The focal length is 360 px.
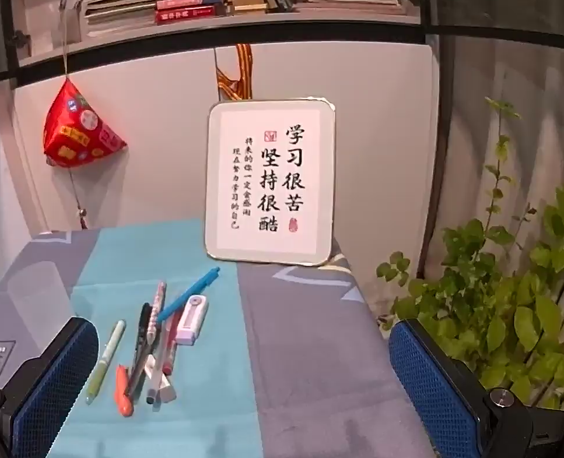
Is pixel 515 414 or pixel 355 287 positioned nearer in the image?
pixel 515 414

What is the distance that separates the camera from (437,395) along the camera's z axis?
3.16 inches

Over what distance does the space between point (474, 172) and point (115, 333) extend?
87.0 cm

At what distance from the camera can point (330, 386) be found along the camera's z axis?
1.096 ft

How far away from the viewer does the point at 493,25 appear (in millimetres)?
527

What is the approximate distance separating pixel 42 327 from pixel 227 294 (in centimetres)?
24.2

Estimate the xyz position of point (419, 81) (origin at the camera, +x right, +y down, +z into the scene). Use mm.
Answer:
(342, -352, 776)

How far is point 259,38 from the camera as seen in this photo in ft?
2.340

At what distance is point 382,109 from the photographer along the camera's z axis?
2.637ft

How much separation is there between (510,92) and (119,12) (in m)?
0.894

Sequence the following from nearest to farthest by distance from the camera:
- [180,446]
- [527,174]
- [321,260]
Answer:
1. [180,446]
2. [321,260]
3. [527,174]

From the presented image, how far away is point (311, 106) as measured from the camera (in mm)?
498

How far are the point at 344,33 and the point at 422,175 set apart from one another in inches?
16.31

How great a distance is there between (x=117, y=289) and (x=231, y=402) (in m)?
0.258

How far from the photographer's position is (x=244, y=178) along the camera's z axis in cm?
52.0

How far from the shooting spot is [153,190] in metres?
0.828

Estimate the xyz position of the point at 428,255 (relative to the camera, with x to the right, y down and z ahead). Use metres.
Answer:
(0.468, 0.086, 1.079)

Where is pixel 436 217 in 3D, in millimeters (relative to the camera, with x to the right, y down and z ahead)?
(466, -33, 1012)

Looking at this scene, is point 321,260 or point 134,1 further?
point 134,1

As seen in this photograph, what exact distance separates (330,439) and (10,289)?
0.382 meters

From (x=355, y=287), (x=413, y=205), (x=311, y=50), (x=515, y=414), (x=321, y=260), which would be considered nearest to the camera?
(x=515, y=414)

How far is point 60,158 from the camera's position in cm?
61.6

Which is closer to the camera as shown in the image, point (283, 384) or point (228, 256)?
point (283, 384)
